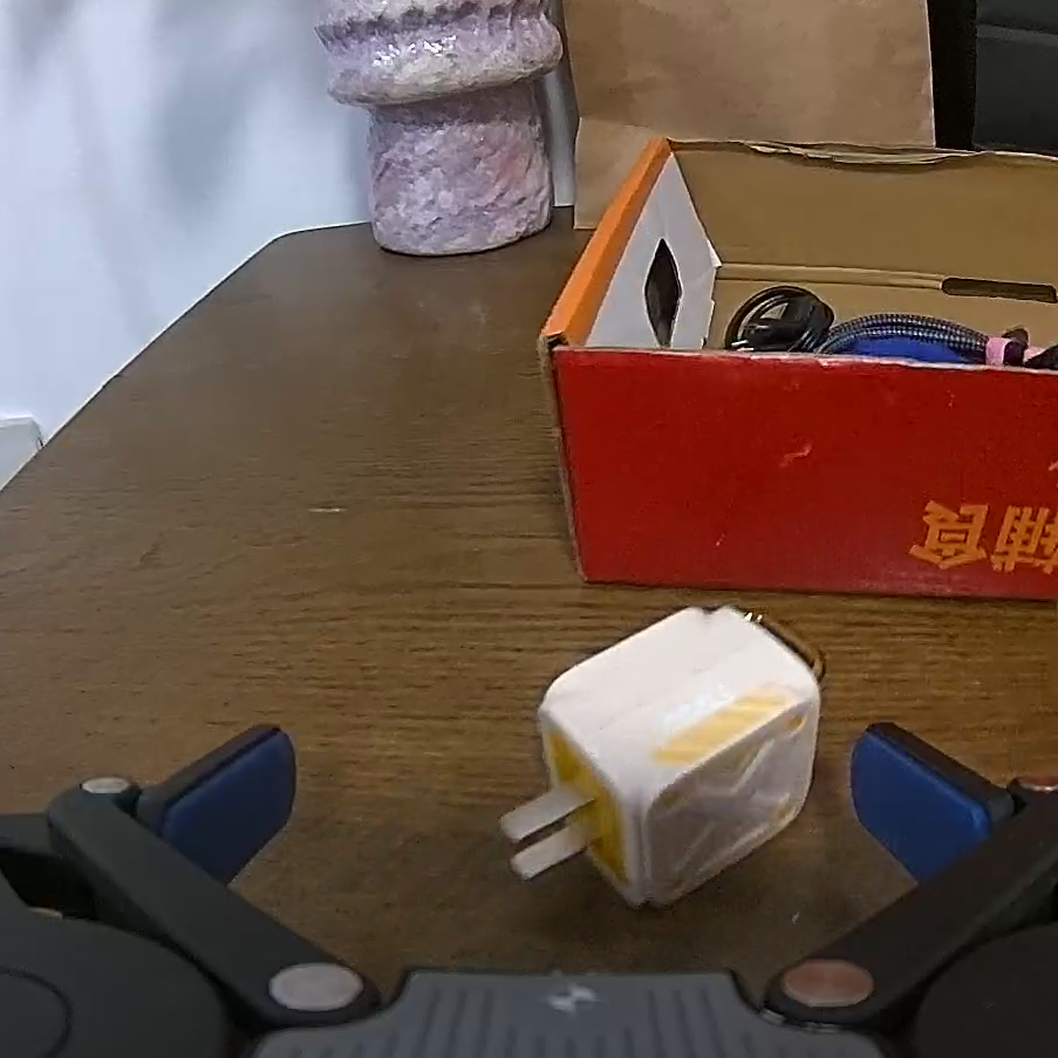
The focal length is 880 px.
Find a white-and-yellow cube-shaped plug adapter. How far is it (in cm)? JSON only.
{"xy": [681, 736], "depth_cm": 14.2}
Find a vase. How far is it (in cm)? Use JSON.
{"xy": [439, 33], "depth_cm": 38.9}
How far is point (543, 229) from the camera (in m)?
0.492
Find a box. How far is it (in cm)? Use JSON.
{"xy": [798, 471], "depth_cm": 19.9}
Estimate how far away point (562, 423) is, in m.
0.205
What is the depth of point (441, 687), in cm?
21.2
